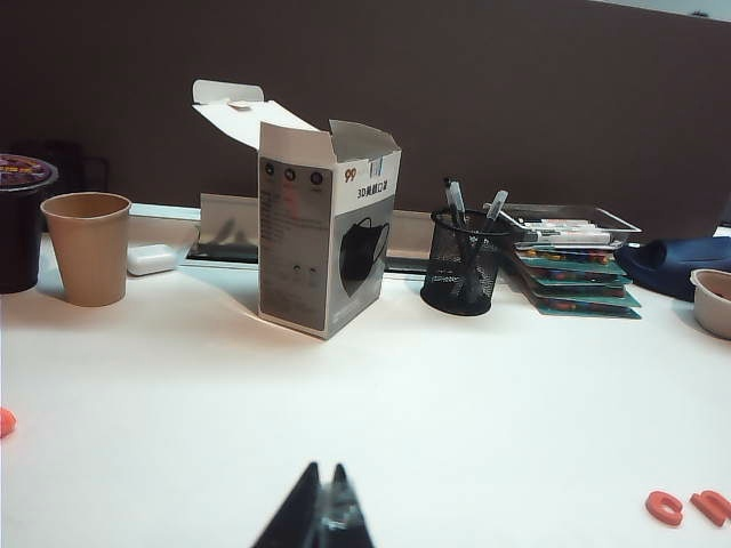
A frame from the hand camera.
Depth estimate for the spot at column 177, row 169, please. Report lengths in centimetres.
71.2 centimetres
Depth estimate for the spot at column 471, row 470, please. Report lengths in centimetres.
36.2 centimetres
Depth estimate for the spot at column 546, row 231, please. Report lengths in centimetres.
66.4 centimetres
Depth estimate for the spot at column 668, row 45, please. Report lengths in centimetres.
70.1 centimetres
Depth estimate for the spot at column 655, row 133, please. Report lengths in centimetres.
75.1 centimetres
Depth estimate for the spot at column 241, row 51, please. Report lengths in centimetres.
65.8 centimetres
